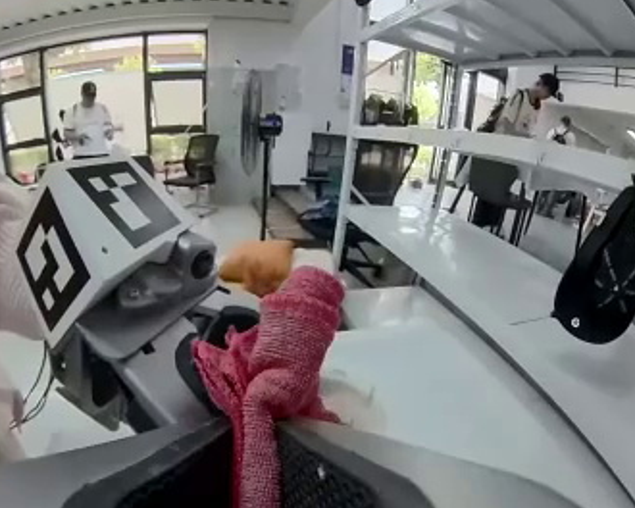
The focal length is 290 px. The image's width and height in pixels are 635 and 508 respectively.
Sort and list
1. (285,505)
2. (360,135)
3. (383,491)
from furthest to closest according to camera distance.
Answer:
(360,135)
(285,505)
(383,491)

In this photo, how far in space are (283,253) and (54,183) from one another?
1.507 m

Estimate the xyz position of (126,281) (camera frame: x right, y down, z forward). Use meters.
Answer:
(-0.085, 0.012, 0.111)

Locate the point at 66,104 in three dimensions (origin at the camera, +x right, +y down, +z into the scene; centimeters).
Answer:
(-361.0, -237.6, 311.4)

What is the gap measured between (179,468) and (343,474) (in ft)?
0.142

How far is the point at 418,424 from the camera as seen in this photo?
34.6 cm

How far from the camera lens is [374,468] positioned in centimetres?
6.5

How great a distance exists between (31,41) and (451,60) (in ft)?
16.901

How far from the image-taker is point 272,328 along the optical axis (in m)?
0.102

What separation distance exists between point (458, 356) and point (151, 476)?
52.6 centimetres

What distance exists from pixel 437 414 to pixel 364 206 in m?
1.172

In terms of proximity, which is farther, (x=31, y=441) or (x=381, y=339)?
(x=381, y=339)

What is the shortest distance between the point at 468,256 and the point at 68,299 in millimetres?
1100

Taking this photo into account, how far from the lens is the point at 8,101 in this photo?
8.850 ft

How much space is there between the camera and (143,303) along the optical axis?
0.115m

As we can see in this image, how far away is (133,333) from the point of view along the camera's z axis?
107 millimetres

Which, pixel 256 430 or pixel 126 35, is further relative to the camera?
pixel 126 35

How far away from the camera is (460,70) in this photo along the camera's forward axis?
1.346 metres

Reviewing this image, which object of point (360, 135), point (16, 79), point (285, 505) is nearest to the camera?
point (285, 505)

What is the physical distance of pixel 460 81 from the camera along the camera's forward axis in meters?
1.375

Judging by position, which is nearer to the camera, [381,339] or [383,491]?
[383,491]

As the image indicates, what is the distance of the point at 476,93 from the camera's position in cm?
416.6

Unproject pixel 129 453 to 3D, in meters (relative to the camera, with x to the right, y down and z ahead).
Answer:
(-0.049, 0.054, 0.057)
